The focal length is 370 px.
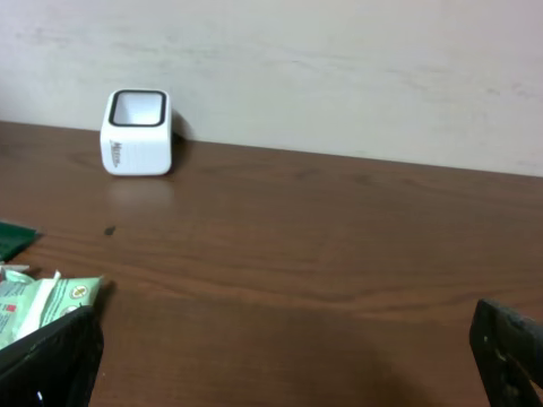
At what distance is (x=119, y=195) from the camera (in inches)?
18.04

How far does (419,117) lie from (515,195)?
7.28 inches

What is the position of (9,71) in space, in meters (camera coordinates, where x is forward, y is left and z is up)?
(0.593, 0.421, 0.212)

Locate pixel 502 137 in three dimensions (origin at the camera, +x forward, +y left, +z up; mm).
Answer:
(575, -370, 106)

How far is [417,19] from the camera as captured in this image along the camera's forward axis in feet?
1.644

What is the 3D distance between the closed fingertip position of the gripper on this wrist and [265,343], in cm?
20.7

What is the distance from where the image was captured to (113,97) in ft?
1.678

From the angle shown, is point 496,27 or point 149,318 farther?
point 496,27

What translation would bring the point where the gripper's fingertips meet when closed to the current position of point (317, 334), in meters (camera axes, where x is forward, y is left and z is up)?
(0.204, -0.036, -0.072)

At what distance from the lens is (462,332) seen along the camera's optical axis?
308 mm

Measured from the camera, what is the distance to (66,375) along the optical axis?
0.083m

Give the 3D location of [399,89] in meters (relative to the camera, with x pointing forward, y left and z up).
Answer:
(0.551, -0.195, 0.173)

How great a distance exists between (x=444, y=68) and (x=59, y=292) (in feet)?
1.811

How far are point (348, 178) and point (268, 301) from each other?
280 mm

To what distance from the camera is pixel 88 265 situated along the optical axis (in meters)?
0.348

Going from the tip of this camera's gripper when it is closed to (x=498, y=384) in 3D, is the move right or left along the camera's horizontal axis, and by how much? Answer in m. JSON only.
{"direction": "right", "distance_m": 0.051}

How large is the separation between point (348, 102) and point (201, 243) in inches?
13.04

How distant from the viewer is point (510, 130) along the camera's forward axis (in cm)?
56.8

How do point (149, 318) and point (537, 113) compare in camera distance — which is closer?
point (149, 318)

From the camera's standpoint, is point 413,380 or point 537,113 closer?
point 413,380

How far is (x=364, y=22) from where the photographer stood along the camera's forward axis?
0.509 metres

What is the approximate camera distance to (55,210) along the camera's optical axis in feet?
1.378

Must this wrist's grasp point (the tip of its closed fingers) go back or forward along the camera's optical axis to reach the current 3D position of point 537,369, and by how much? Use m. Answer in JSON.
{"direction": "back", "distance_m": 0.024}

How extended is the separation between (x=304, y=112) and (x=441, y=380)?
1.391 feet

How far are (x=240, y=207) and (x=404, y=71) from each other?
0.320 m

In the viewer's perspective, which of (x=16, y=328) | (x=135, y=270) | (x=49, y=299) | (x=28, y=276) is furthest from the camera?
(x=135, y=270)

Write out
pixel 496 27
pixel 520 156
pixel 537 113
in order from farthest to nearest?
pixel 520 156, pixel 537 113, pixel 496 27
